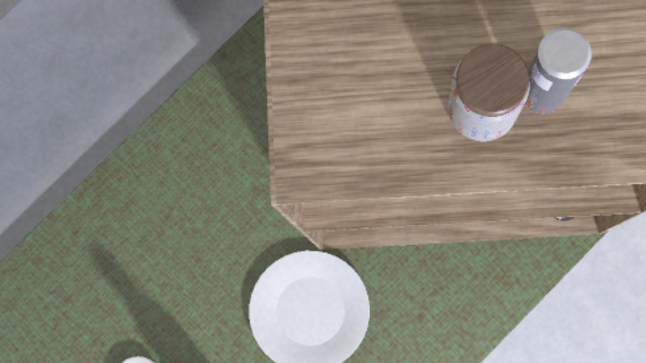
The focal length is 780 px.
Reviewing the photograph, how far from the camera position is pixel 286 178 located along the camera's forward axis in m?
0.918

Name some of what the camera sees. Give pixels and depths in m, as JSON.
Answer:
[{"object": "can", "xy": [557, 69], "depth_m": 0.771}]

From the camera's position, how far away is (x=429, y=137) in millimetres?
909

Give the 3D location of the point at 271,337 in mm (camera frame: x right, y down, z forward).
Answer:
(-92, 278, 1387)

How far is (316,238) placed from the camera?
131.1 centimetres

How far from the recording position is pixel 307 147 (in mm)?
922

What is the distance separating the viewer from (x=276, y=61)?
94.6 cm

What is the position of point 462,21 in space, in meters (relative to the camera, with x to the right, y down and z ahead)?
(0.166, -0.189, 0.931)

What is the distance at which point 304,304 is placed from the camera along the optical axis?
1400mm

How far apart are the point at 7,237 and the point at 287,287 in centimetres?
56.8

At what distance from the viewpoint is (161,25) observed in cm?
140.5

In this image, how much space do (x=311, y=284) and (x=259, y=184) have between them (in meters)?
0.209

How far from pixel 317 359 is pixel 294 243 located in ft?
0.702

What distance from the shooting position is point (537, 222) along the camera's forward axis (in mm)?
1380
